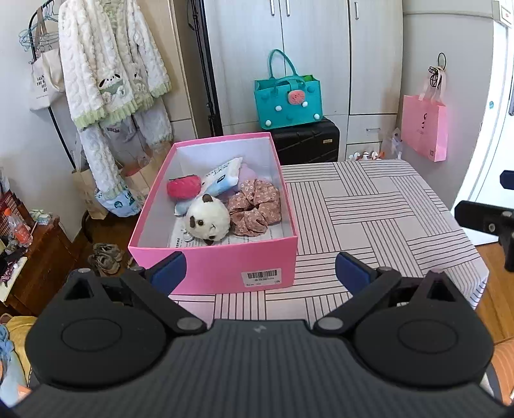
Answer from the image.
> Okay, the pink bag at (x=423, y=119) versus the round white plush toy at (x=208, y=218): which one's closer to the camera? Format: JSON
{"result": "round white plush toy"}
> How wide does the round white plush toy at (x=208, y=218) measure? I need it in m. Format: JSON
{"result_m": 0.072}
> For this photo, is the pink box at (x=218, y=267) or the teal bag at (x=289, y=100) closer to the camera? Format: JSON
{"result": "pink box"}
